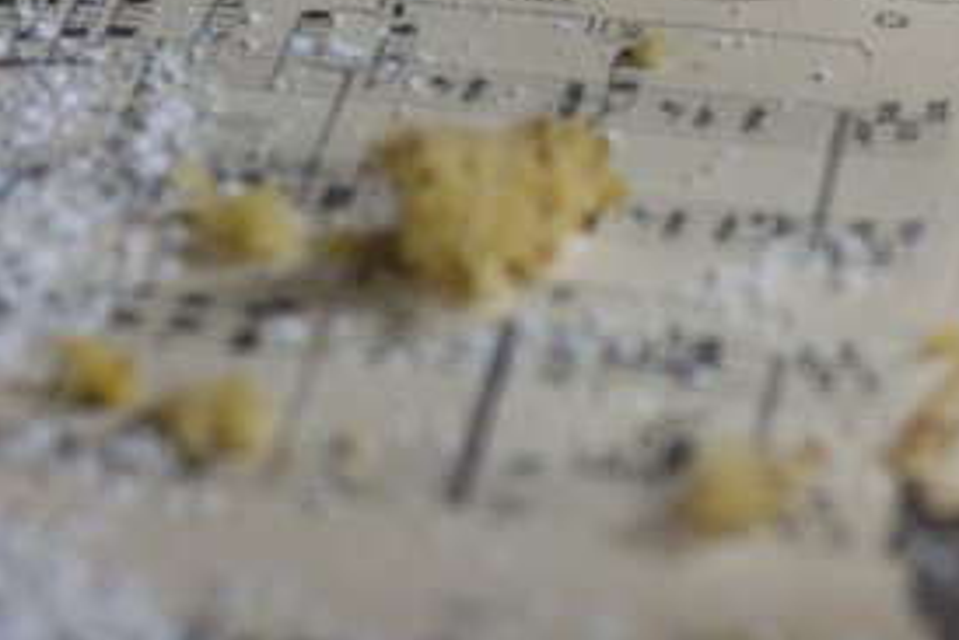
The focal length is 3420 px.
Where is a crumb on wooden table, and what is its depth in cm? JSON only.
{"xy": [495, 201], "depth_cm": 37.9}
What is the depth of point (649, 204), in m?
0.39
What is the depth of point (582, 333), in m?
0.37
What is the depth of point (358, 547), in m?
0.35
